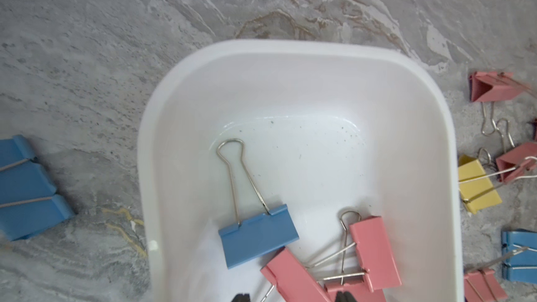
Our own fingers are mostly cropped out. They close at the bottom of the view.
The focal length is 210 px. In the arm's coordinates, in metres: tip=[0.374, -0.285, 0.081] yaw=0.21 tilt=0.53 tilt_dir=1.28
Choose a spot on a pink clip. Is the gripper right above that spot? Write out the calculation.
Pink clip: pixel (284, 272)
Going straight down, the gripper lands at: (272, 259)
Gap right in the image ≈ 0.008 m
Gap up in the image ≈ -0.009 m
Image right, in the arm's axes = (cos(yaw), sin(yaw)) = (cos(0.21), sin(0.21)) = (0.978, 0.208)
Image up, in the arm's axes = (-sin(yaw), cos(yaw)) = (-0.208, 0.978)
Move = gap right · image right + gap up · image up = 0.008 · (0.978, 0.208) + (-0.009) · (-0.208, 0.978) = (0.010, -0.007) m
Goal = tip + move = (0.374, -0.285) + (0.010, -0.007) = (0.384, -0.292) m
Distance to move = √(0.010² + (-0.007)²) = 0.012 m
Lined up (within 0.02 m)? 0.012 < 0.02, so yes
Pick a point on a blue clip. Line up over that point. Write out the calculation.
Blue clip: pixel (253, 237)
Going straight down, the gripper lands at: (272, 259)
Gap right in the image ≈ -0.012 m
Gap up in the image ≈ 0.015 m
Image right, in the arm's axes = (cos(yaw), sin(yaw)) = (cos(0.21), sin(0.21)) = (0.978, 0.208)
Image up, in the arm's axes = (-sin(yaw), cos(yaw)) = (-0.208, 0.978)
Move = gap right · image right + gap up · image up = -0.012 · (0.978, 0.208) + 0.015 · (-0.208, 0.978) = (-0.015, 0.012) m
Goal = tip + move = (0.374, -0.285) + (-0.015, 0.012) = (0.359, -0.273) m
Distance to move = √((-0.015)² + 0.012²) = 0.019 m
Lined up before moving (within 0.02 m)? 0.019 < 0.02, so yes
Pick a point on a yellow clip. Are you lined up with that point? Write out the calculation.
Yellow clip: pixel (472, 189)
Going straight down, the gripper lands at: (272, 259)
Gap right in the image ≈ 0.186 m
Gap up in the image ≈ 0.042 m
Image right, in the arm's axes = (cos(yaw), sin(yaw)) = (cos(0.21), sin(0.21)) = (0.978, 0.208)
Image up, in the arm's axes = (-sin(yaw), cos(yaw)) = (-0.208, 0.978)
Move = gap right · image right + gap up · image up = 0.186 · (0.978, 0.208) + 0.042 · (-0.208, 0.978) = (0.173, 0.080) m
Goal = tip + move = (0.374, -0.285) + (0.173, 0.080) = (0.547, -0.205) m
Distance to move = √(0.173² + 0.080²) = 0.191 m
Lined up (within 0.02 m)? 0.191 ≥ 0.02, so no
